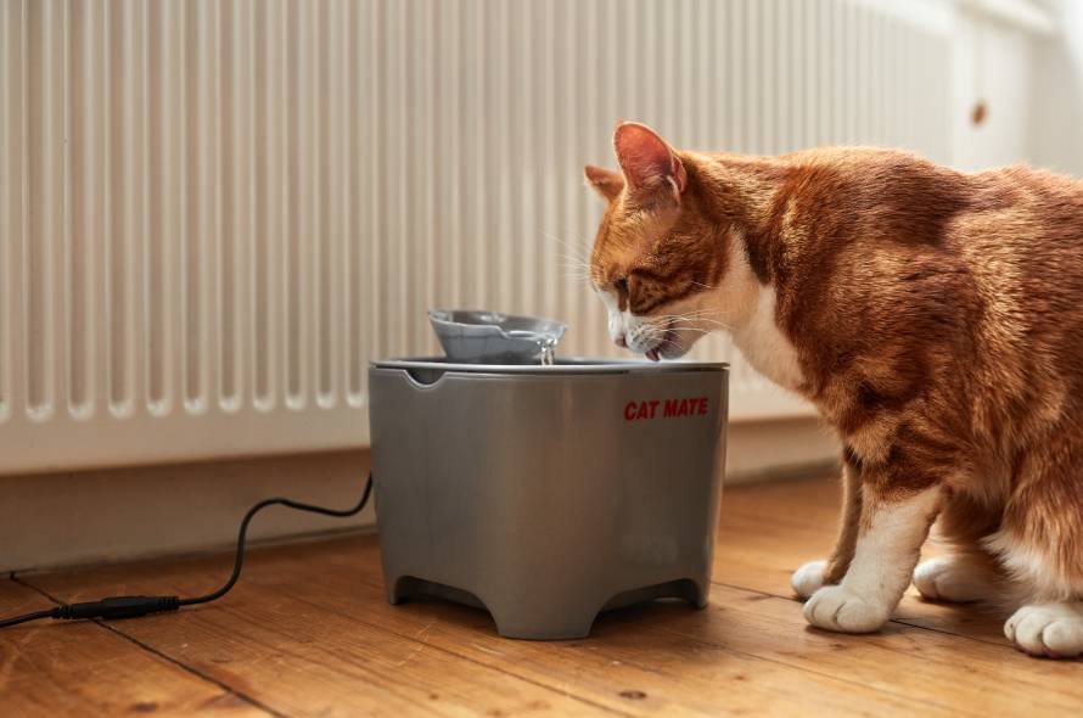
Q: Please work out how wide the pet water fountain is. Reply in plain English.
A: The width across the pet water fountain works out to 217 mm.
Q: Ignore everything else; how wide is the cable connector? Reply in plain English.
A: The physical width of the cable connector comes out to 13 mm.
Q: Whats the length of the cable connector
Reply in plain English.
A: Along its longest axis, the cable connector measures 81 mm.
